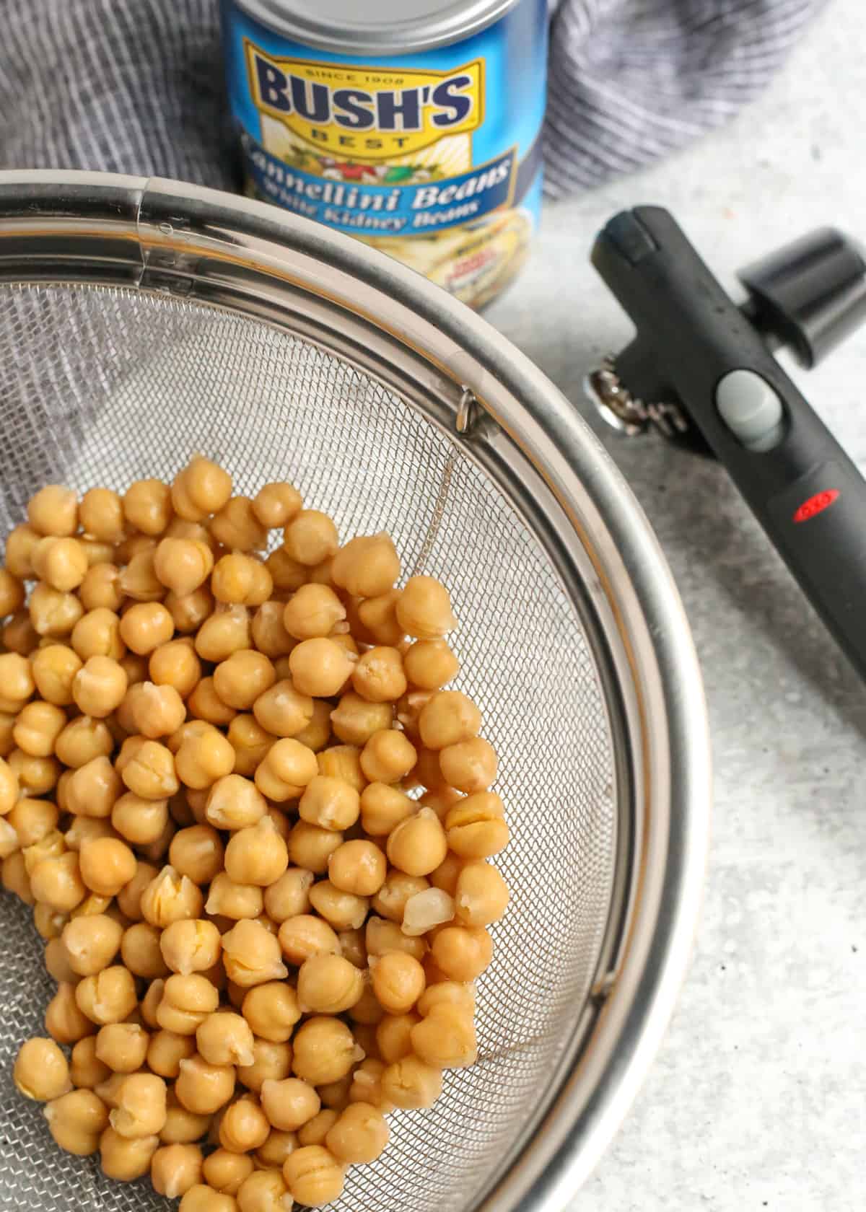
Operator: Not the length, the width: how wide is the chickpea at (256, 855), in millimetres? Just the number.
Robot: 11
